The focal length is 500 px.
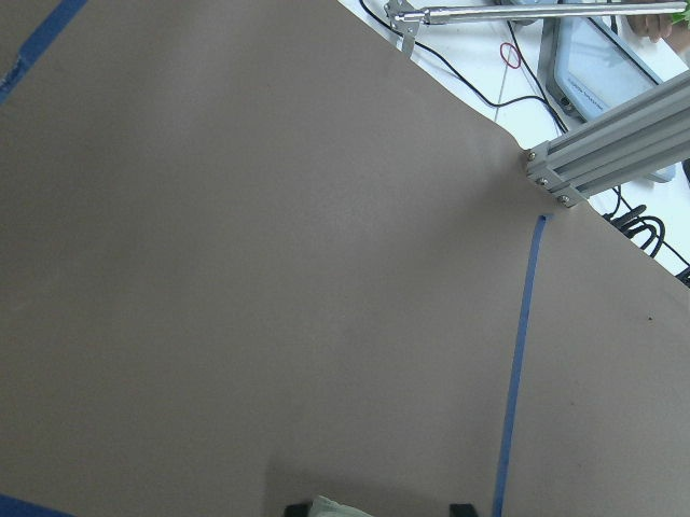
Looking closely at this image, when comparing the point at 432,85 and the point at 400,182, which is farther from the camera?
the point at 432,85

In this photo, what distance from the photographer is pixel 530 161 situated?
19.01 inches

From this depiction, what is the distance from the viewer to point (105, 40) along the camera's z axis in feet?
0.985

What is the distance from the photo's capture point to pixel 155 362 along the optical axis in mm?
268

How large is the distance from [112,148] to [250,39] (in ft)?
0.441

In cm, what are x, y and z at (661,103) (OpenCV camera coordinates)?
(24.0, -12.0, 37.9)

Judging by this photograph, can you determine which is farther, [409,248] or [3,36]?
[409,248]

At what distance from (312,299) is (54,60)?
0.204 m

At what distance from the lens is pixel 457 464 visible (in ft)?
1.165

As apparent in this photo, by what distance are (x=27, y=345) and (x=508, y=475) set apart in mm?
330

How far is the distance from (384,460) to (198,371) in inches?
5.31

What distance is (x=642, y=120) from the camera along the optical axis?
393 millimetres

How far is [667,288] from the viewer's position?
57.8 cm

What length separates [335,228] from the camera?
1.160 ft

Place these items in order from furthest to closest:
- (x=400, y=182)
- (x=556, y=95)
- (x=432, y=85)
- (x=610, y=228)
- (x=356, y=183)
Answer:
(x=556, y=95), (x=610, y=228), (x=432, y=85), (x=400, y=182), (x=356, y=183)

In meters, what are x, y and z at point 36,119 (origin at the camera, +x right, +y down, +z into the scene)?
(-0.166, -0.077, 0.268)

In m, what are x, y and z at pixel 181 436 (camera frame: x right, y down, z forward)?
(-0.087, 0.093, 0.266)

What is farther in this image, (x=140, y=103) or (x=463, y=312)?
(x=463, y=312)

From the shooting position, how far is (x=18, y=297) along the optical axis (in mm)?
244

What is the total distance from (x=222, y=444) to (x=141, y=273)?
104mm

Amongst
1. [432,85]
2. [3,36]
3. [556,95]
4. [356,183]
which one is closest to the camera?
[3,36]

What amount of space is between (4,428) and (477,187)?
1.231 feet

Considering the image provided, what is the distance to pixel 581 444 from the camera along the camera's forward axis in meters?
0.429
